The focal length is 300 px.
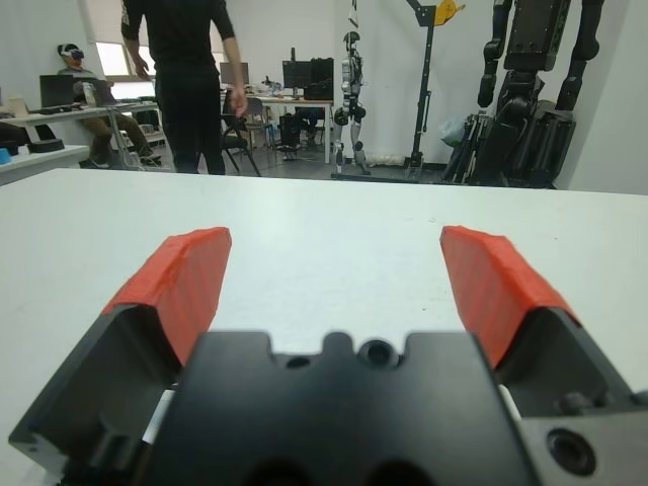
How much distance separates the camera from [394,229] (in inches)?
17.93

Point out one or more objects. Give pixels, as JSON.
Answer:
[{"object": "person", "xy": [186, 71]}]

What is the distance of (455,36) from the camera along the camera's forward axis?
2533mm

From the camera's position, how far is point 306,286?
0.320m

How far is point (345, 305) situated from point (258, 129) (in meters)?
3.561

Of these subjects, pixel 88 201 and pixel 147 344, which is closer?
pixel 147 344

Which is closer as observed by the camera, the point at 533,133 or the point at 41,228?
the point at 41,228

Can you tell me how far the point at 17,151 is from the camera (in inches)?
35.48

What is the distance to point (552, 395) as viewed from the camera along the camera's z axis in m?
0.070

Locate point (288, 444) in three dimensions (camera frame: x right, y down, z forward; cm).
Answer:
(-0.7, 2.7, 4.4)

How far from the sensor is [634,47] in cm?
149.2

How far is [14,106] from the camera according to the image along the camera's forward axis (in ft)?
6.506

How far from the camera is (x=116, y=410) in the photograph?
0.066 meters

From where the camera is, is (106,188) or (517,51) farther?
(517,51)

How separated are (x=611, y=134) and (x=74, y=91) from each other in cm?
376.7

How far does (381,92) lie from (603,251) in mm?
2966

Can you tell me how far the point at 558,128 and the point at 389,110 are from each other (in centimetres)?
151.6

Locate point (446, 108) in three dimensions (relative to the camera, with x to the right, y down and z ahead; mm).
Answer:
(1041, -1423, 2797)
